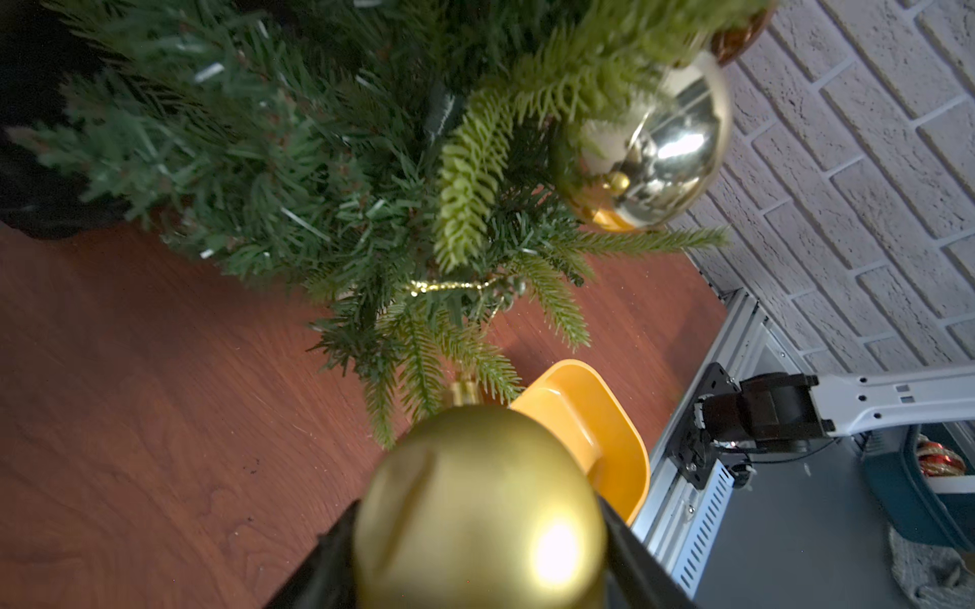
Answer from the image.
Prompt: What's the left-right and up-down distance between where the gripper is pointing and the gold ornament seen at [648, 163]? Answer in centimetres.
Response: 5.1 centimetres right, then 7.9 centimetres up.

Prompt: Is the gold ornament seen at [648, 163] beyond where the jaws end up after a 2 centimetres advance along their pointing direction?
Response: Yep.

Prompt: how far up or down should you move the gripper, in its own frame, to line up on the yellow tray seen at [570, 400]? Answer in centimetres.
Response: 19.6 centimetres down.

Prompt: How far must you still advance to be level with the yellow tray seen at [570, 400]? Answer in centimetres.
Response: Approx. 27.5 centimetres.

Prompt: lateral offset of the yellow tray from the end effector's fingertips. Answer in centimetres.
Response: 11.3 centimetres right.

